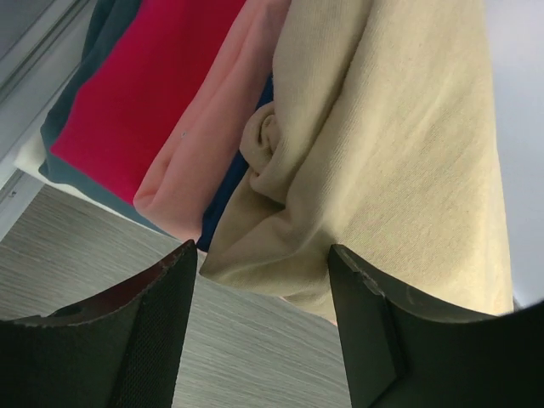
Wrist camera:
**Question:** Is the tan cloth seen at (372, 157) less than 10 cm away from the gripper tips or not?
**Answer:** yes

